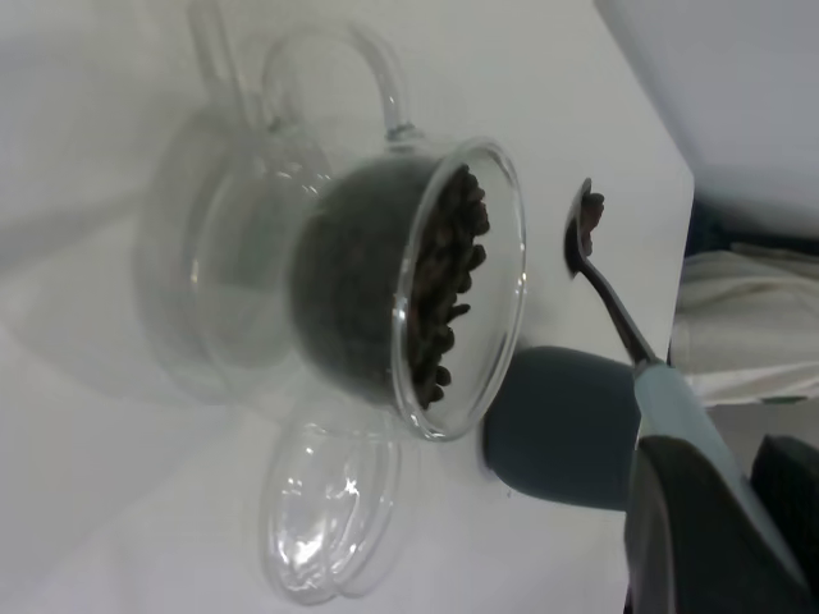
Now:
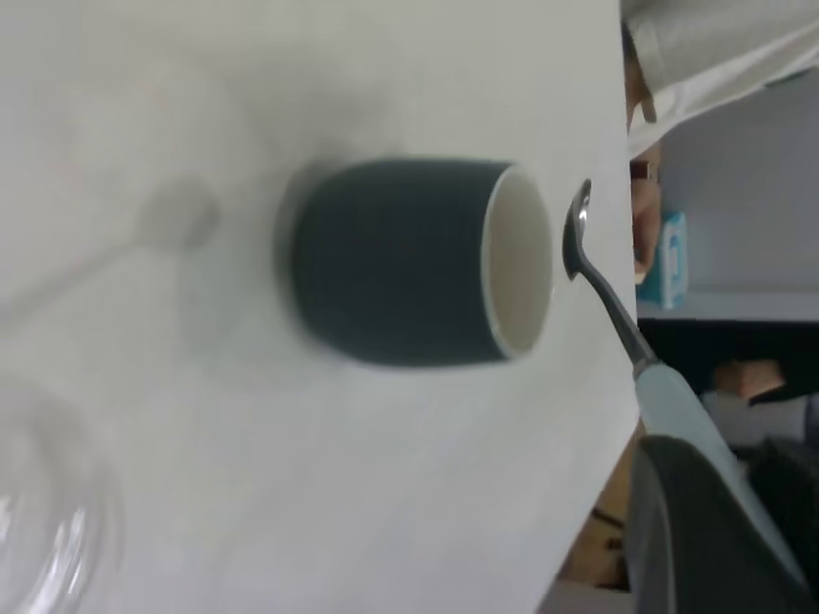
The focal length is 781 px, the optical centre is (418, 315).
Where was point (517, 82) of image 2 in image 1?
[609, 332]
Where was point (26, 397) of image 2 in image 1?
[367, 422]
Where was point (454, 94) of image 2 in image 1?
[578, 326]
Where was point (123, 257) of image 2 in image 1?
hidden
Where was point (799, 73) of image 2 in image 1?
[796, 397]
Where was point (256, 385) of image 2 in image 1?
[442, 476]
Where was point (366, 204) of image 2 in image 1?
[552, 375]
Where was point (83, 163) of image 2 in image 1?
hidden
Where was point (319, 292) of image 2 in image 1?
[499, 425]
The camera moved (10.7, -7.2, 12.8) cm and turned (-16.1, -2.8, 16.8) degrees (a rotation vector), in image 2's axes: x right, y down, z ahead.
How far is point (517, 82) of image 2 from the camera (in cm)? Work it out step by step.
Same point in image 1: (609, 332)
Lens distortion: small
Corrected for the turn = (609, 332) rotated by (16.1, 2.8, -16.8) degrees = (622, 43)
Parallax in x = 622 - 517 = 105 px
Pixels from centre = 622 - 418 = 204 px
Depth = (focal length * move right - pixels from centre * move ahead) / parallax = (781 * 10.7 - 204 * 12.8) / 105 = (8356.7 - 2611.2) / 105 = 5745.5 / 105 = 54.7 cm
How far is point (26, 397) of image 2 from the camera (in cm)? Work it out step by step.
Same point in image 1: (367, 422)
Lens distortion: small
Corrected for the turn = (367, 422) rotated by (16.1, 2.8, -16.8) degrees = (406, 209)
Parallax in x = 406 - 26 = 380 px
Pixels from centre = 406 - 418 = -12 px
Depth = (focal length * move right - pixels from centre * move ahead) / parallax = (781 * 10.7 - (-12) * 12.8) / 380 = (8356.7 - (-153.6)) / 380 = 8510.3 / 380 = 22.4 cm
